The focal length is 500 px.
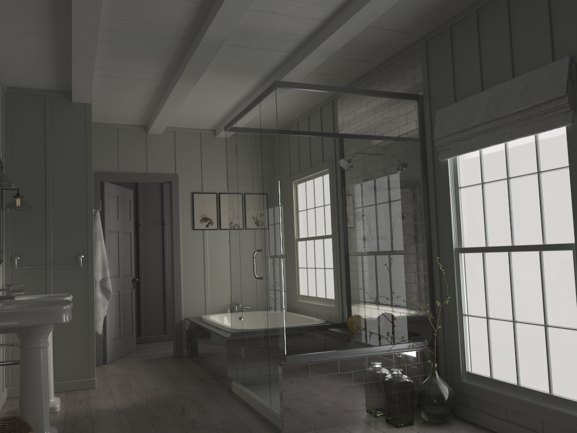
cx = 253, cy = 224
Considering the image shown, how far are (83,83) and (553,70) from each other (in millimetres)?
3458

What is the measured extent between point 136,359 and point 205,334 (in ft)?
4.31

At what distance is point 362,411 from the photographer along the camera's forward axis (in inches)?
135

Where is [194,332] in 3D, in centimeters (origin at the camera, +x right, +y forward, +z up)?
(-67, 557, -121)

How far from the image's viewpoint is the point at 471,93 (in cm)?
334

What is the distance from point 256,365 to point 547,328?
200 cm

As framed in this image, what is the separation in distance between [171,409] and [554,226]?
294cm

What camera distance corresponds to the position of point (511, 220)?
10.2 ft

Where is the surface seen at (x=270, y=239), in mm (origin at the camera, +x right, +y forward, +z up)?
(121, 3533, -111)

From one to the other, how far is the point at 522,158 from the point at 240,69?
93.0 inches

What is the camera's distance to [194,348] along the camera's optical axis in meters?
5.58

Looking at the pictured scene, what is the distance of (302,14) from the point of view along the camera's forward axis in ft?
11.0

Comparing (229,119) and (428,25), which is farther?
(229,119)

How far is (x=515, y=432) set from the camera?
301 cm

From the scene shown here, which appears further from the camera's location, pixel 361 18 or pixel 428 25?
pixel 428 25

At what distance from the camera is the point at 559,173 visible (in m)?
2.79

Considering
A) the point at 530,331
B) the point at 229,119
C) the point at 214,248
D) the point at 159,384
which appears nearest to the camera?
the point at 530,331

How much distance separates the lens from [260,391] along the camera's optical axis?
3.76 m

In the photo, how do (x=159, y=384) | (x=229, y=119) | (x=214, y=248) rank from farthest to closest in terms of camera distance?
(x=214, y=248)
(x=229, y=119)
(x=159, y=384)

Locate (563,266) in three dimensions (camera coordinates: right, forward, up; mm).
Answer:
(1704, 2736, -234)

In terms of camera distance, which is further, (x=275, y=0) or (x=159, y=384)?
(x=159, y=384)

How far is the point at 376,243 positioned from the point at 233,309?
1442mm

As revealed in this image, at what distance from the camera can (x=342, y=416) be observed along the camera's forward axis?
3363mm
